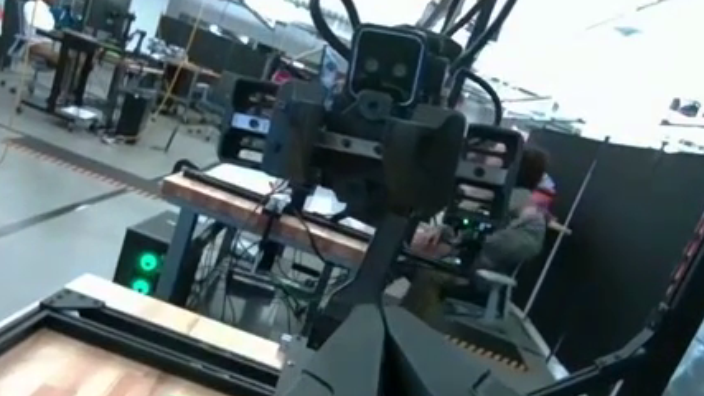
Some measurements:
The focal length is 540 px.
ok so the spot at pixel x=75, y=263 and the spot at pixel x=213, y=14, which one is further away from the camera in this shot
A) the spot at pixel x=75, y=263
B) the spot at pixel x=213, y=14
B
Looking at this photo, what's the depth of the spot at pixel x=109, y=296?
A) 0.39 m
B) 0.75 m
B
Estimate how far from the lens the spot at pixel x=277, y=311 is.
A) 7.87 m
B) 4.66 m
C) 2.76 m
C
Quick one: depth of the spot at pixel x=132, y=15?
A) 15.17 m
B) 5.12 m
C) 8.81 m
B
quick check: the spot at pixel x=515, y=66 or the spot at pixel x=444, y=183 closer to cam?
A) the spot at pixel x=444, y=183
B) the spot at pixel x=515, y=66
A
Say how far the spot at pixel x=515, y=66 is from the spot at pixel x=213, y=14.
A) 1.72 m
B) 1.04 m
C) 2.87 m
C
